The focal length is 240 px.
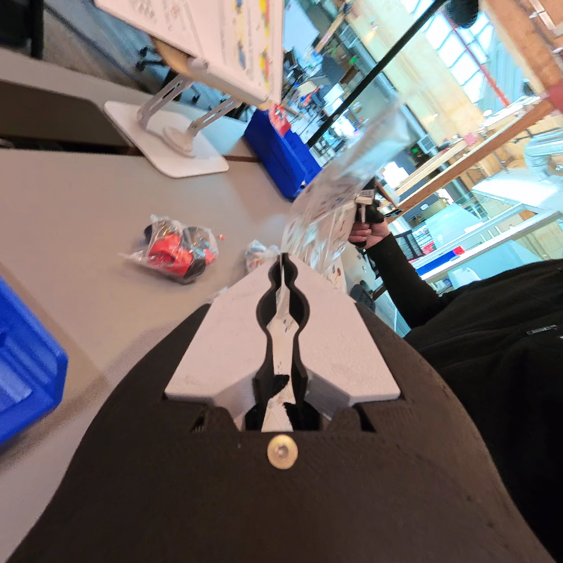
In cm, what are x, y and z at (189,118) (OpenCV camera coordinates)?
(-23.1, -41.2, 62.1)

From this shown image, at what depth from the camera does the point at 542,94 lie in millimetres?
2955

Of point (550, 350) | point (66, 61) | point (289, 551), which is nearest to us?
point (289, 551)

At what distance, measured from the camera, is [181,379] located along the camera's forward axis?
6.7 cm

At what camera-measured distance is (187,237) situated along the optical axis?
348mm

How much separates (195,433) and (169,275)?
315mm

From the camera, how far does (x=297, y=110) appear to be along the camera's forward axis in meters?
3.561

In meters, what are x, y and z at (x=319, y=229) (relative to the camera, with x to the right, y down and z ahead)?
(0.033, -0.046, 0.213)

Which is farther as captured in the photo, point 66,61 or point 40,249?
point 66,61

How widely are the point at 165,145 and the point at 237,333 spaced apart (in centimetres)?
54.2

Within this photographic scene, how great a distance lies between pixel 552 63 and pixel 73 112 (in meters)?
4.807

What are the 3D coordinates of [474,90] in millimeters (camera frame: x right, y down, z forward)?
(3768, -3731, 4736)

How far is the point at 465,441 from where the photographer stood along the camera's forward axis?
0.176 ft

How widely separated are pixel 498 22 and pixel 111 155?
4.740m

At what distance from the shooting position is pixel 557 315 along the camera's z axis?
1.043 ft

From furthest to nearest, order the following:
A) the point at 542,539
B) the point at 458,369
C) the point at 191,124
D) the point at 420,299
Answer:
the point at 420,299
the point at 191,124
the point at 458,369
the point at 542,539

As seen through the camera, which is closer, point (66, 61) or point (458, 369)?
point (458, 369)

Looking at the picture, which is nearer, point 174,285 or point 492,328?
point 174,285

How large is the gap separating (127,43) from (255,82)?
339.2cm

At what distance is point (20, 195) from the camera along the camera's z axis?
27.0 centimetres

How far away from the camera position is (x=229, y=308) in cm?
9.3

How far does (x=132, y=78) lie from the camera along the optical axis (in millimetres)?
2334

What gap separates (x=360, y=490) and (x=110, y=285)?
1.062 feet
